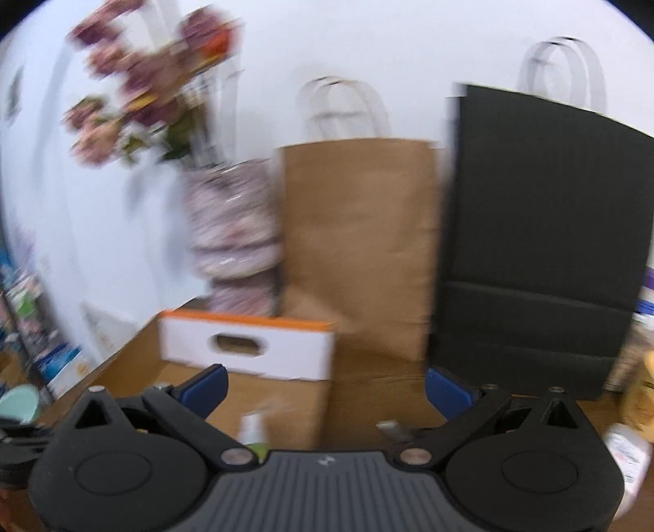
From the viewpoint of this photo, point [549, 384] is 28.4 centimetres away.
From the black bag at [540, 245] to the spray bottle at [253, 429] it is 32.6 centimetres.
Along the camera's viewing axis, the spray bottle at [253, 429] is 25.1 centimetres out.
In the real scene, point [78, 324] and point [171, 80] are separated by 127.8 centimetres, point to point.
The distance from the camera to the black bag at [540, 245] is 24.6 centimetres.
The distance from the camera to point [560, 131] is 19.7 centimetres.
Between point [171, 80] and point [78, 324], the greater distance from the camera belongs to point [78, 324].
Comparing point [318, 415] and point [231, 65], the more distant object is point [231, 65].
